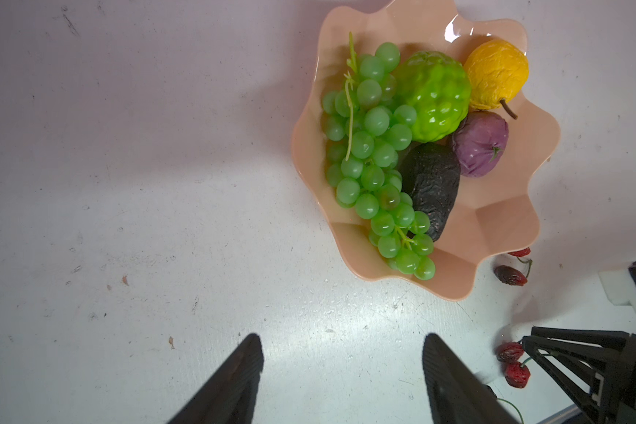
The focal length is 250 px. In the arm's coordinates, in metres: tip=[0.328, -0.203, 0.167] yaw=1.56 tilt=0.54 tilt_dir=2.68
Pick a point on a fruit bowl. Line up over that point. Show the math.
Fruit bowl: at (492, 226)
Spot straight below the gripper: (298, 268)
Offset right in the picture ~ 0.190 m
Offset up in the picture ~ 0.038 m
Picture right, in the arm's axes = (cos(yaw), sin(yaw)) = (cos(1.56), sin(1.56)) = (0.011, 1.000)
Picture up, in the arm's axes = (-sin(yaw), cos(yaw)) = (-1.000, 0.011)
Move = offset right * picture right + offset up * picture up = 0.190 * (0.011, 1.000) + 0.038 * (-1.000, 0.011) = (-0.036, 0.190) m
New position = tip + move = (0.328, -0.203) + (-0.036, 0.190) = (0.292, -0.013) m
Distance to move = sqrt((-0.036)**2 + 0.190**2) = 0.193 m
Lined up before moving (within 0.02 m)? 0.193 >= 0.02, so no
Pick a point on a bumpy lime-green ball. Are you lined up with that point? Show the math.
Bumpy lime-green ball: at (433, 87)
Spot straight below the gripper: (298, 268)
Offset right in the picture ~ 0.097 m
Offset up in the picture ~ 0.143 m
Picture right, in the arm's axes = (cos(yaw), sin(yaw)) = (cos(1.56), sin(1.56)) = (0.011, 1.000)
Picture up, in the arm's axes = (-sin(yaw), cos(yaw)) = (-1.000, 0.011)
Move = offset right * picture right + offset up * picture up = 0.097 * (0.011, 1.000) + 0.143 * (-1.000, 0.011) = (-0.142, 0.099) m
New position = tip + move = (0.328, -0.203) + (-0.142, 0.099) = (0.186, -0.104) m
Distance to move = sqrt((-0.142)**2 + 0.099**2) = 0.173 m
Lined up (within 0.02 m)? 0.173 >= 0.02, so no
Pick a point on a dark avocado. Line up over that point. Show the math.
Dark avocado: at (429, 170)
Spot straight below the gripper: (298, 268)
Offset right in the picture ~ 0.108 m
Offset up in the picture ~ 0.086 m
Picture right, in the arm's axes = (cos(yaw), sin(yaw)) = (cos(1.56), sin(1.56)) = (0.011, 1.000)
Picture up, in the arm's axes = (-sin(yaw), cos(yaw)) = (-1.000, 0.011)
Move = offset right * picture right + offset up * picture up = 0.108 * (0.011, 1.000) + 0.086 * (-1.000, 0.011) = (-0.085, 0.109) m
New position = tip + move = (0.328, -0.203) + (-0.085, 0.109) = (0.243, -0.094) m
Distance to move = sqrt((-0.085)**2 + 0.109**2) = 0.138 m
Lined up before moving (within 0.02 m)? 0.138 >= 0.02, so no
